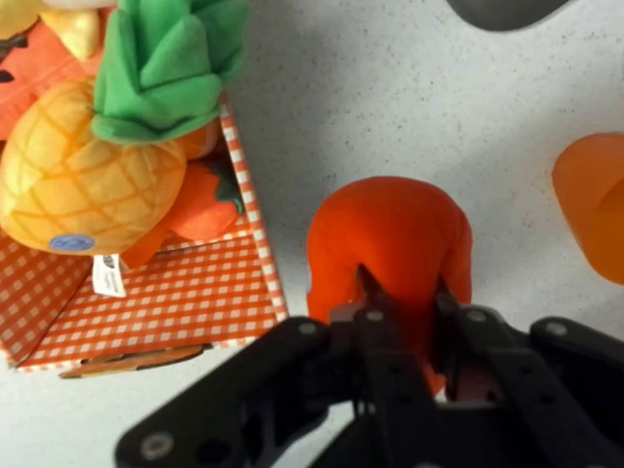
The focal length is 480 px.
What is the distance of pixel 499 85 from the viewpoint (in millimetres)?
292

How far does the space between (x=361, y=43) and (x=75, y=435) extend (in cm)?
46.5

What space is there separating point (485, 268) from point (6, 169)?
12.07 inches

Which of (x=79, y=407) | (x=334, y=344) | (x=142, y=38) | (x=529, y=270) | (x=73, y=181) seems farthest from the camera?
(x=79, y=407)

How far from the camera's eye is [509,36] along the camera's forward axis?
0.278m

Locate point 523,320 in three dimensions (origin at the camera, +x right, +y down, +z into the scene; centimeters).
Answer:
(16.7, 6.9, 37.9)

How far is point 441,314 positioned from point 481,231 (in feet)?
0.737

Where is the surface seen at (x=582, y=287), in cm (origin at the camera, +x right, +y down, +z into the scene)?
(20.3, 4.0, 36.1)

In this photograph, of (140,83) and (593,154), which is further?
(593,154)

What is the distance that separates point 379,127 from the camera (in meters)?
0.308

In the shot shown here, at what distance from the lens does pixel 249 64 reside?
292 mm

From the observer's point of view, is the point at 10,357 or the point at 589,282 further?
the point at 589,282

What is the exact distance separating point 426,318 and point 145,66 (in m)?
0.127

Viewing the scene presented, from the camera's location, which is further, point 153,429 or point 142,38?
point 142,38

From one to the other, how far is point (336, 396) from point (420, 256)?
5.2 centimetres

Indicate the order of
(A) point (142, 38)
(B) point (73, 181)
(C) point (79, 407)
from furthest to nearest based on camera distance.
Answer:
(C) point (79, 407) > (B) point (73, 181) > (A) point (142, 38)

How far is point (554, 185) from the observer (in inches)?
12.32

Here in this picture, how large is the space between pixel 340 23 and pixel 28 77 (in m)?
0.171

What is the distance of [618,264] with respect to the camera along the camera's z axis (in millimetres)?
261

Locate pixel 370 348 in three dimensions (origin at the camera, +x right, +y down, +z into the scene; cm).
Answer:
(1.3, 2.6, 10.6)

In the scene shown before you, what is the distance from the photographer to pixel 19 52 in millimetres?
243

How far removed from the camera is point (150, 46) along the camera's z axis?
16.3 centimetres

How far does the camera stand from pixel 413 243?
152 mm
